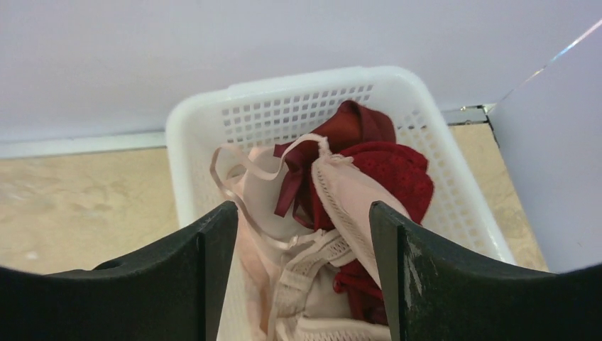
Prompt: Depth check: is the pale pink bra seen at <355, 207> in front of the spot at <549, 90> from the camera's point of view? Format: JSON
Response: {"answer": true}

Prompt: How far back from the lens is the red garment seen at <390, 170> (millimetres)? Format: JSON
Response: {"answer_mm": 300}

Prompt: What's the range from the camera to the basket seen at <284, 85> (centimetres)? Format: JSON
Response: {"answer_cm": 29.9}

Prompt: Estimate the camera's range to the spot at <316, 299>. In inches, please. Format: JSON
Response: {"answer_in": 11.9}

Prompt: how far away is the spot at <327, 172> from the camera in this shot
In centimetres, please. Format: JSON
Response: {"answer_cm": 21.2}

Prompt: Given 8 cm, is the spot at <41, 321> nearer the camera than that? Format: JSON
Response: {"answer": true}

